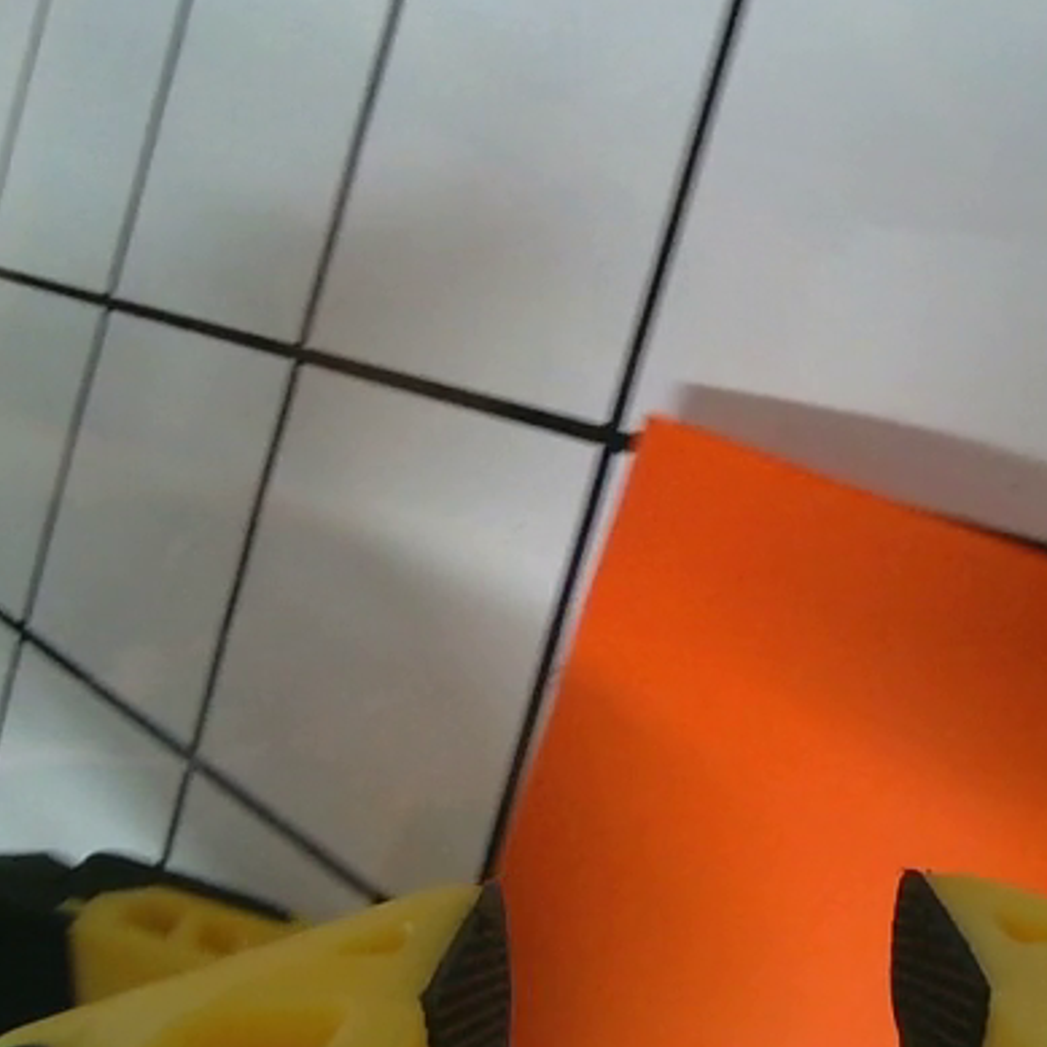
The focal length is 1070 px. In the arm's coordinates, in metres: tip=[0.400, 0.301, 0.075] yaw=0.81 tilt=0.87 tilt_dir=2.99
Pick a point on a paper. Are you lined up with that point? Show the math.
Paper: at (870, 779)
Spot straight below the gripper: (964, 876)
Offset right in the picture ~ -0.013 m
Offset up in the picture ~ 0.014 m
Picture right, in the arm's axes = (cos(yaw), sin(yaw)) = (cos(0.81), sin(0.81)) = (0.689, 0.724)
Picture up, in the arm's axes = (-sin(yaw), cos(yaw)) = (-0.724, 0.689)
Move = offset right * picture right + offset up * picture up = -0.013 * (0.689, 0.724) + 0.014 * (-0.724, 0.689) = (-0.019, 0.000) m
Target = tip + move = (0.400, 0.301) + (-0.019, 0.000) = (0.381, 0.301) m
Length of the move = sqrt((-0.019)**2 + 0.000**2) = 0.019 m
Lined up (within 0.02 m)? 0.019 < 0.02, so yes
